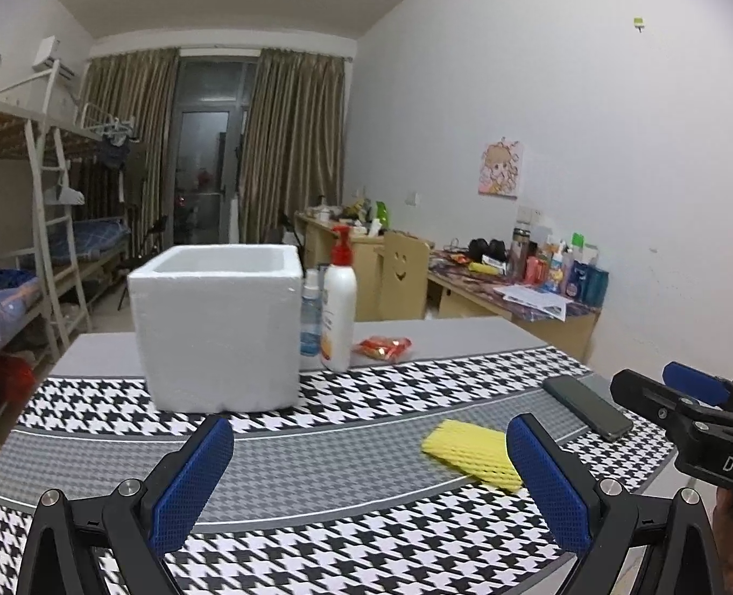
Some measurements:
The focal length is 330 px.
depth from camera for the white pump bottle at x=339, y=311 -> roughly 42.0 cm
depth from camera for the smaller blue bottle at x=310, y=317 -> roughly 47.1 cm
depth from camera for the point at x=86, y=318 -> roughly 150.5 cm
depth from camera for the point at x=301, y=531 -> roughly 20.3 cm
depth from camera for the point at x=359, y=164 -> roughly 327.5 cm
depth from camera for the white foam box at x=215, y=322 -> roughly 29.0 cm
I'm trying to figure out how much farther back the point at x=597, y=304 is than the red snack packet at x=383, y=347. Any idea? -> roughly 55.1 cm
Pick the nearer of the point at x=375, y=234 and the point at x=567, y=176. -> the point at x=567, y=176
